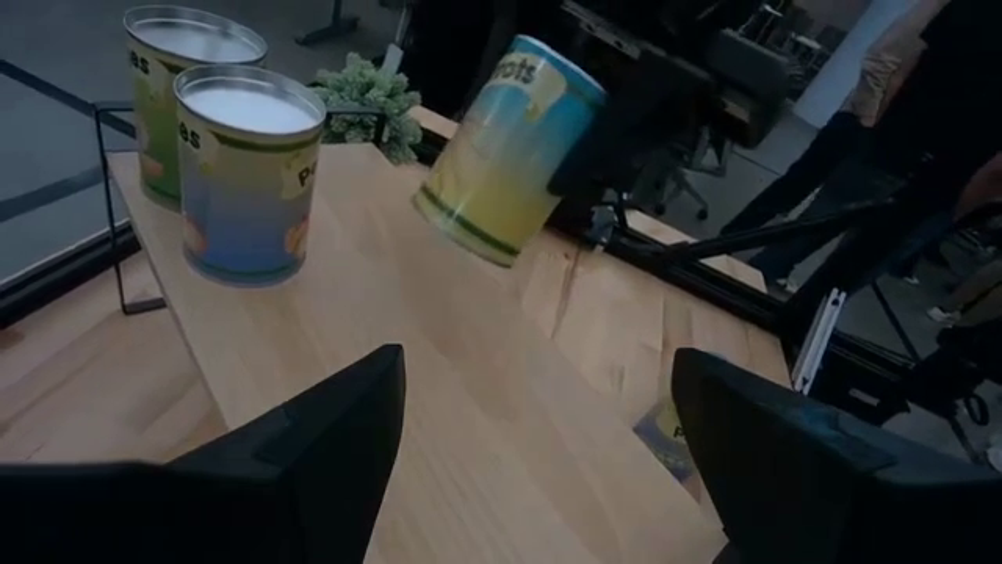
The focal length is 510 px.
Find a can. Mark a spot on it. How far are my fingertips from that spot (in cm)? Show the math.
Where the fingertips would meet: at (551, 375), depth ~ 11.0 cm
Can: at (481, 196), depth ~ 26.1 cm
Forward = object depth - fingertip depth = 26.1 - 11.0 = 15.1 cm
Right of the fingertips ~ -2.2 cm
Down from the fingertips ~ -6.6 cm
Total distance = sqrt(forward**2 + right**2 + down**2) = sqrt(15.1**2 + (-2.2)**2 + (-6.6)**2) = 16.6 cm
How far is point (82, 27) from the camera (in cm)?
229.9
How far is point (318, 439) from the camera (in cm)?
6.5
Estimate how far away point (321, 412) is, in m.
0.072
